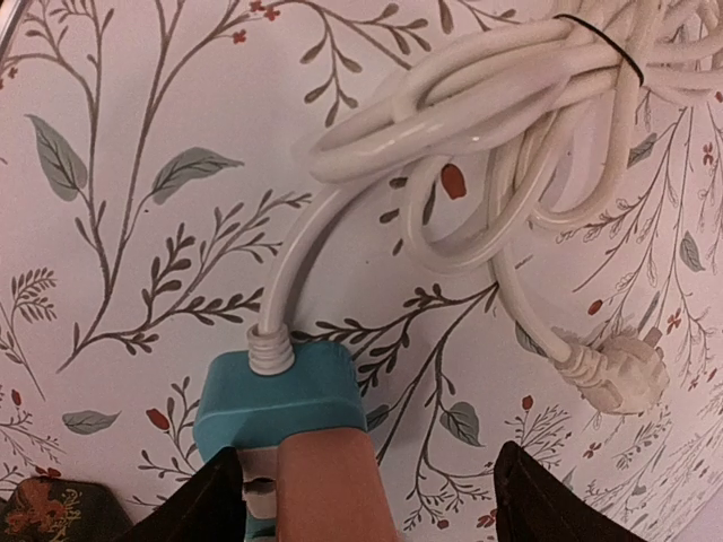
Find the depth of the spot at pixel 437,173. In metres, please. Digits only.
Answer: 0.109
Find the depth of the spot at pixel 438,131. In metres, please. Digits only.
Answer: 0.071
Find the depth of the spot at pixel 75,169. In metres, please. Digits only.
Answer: 0.092
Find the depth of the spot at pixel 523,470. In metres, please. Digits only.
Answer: 0.075
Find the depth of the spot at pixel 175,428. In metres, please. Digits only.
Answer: 0.124
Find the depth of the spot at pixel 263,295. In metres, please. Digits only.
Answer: 0.114
